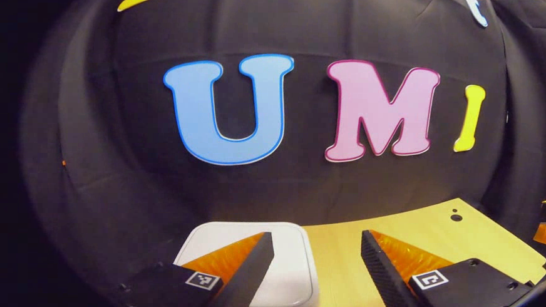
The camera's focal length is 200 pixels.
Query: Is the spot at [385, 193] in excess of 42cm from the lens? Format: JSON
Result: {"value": true}
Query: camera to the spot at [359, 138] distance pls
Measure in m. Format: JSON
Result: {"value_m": 0.502}
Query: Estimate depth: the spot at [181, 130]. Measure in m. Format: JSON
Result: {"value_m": 0.518}
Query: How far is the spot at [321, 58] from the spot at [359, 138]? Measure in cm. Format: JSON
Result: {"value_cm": 26.0}
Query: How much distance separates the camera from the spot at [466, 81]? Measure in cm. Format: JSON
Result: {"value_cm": 39.0}
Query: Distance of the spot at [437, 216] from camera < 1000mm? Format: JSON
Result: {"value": true}
